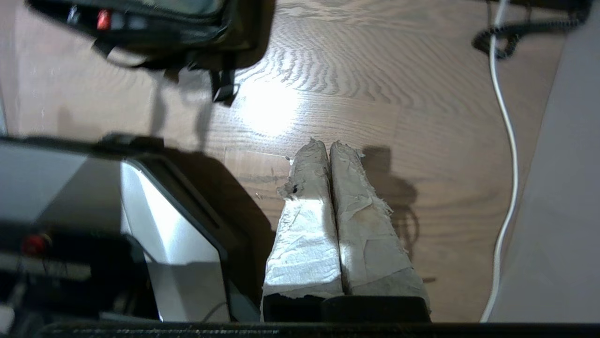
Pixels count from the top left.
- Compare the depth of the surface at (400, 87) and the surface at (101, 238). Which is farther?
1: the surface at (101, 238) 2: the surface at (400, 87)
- 2: the surface at (400, 87)
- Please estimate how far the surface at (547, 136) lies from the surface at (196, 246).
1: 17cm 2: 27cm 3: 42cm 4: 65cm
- 4: 65cm
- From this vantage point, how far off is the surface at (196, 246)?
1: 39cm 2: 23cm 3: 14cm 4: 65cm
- 1: 39cm
